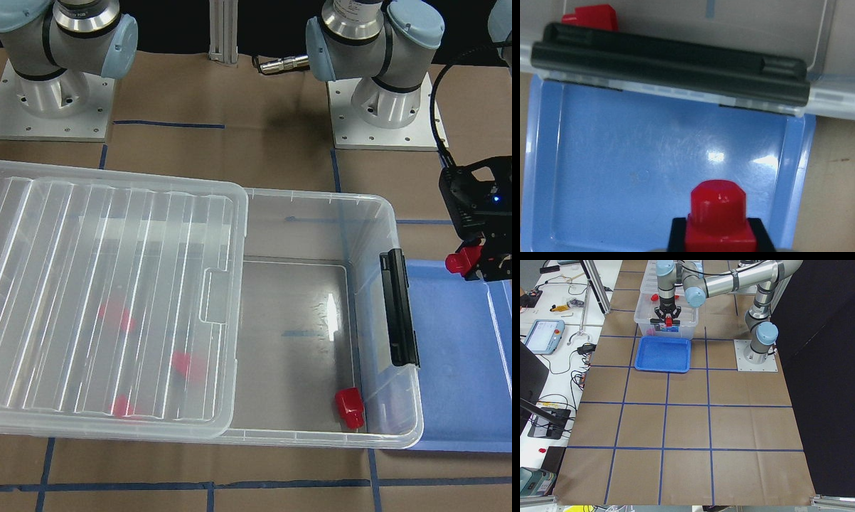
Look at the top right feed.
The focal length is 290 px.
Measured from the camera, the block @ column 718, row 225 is 0.129 metres away.
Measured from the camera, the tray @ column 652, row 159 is 0.370 metres away.
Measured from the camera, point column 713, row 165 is 0.369 metres away.
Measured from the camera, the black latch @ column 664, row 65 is 0.187 metres away.
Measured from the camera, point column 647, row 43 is 0.191 metres away.
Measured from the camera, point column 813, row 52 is 0.347 metres away.
